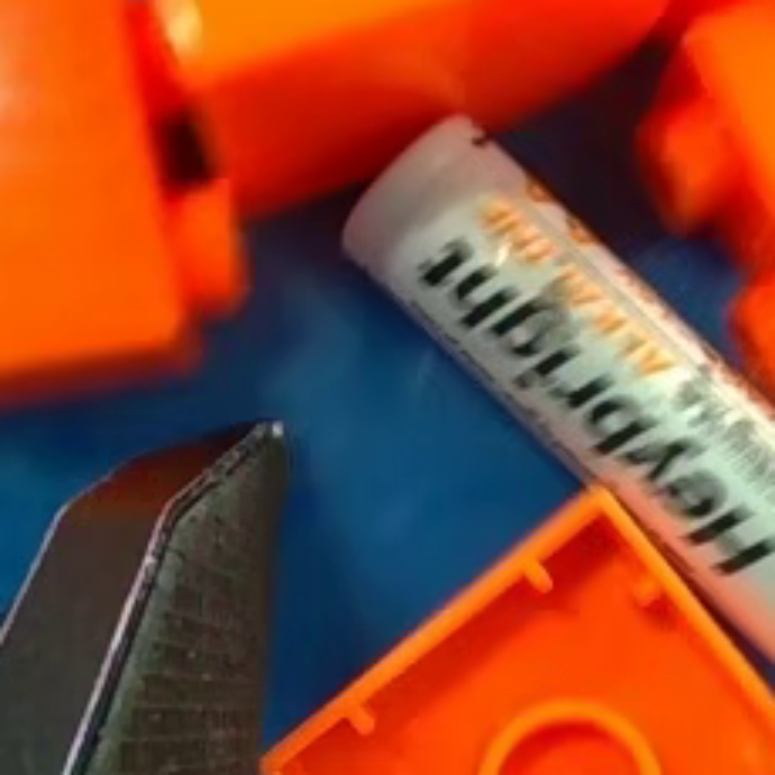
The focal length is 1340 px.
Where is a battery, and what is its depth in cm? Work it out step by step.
Location: (625, 385)
Opposite edges: (567, 459), (691, 330)
Apparent size = √((691 - 567)² + (459 - 330)²) = 179 px
Physical size ≈ 1.5 cm
Depth = focal length × physical size / apparent size = 1340 × 1.5 / 179 = 11.2 cm
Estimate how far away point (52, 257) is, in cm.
10.0
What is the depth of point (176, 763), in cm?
7.3
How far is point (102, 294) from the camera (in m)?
0.100
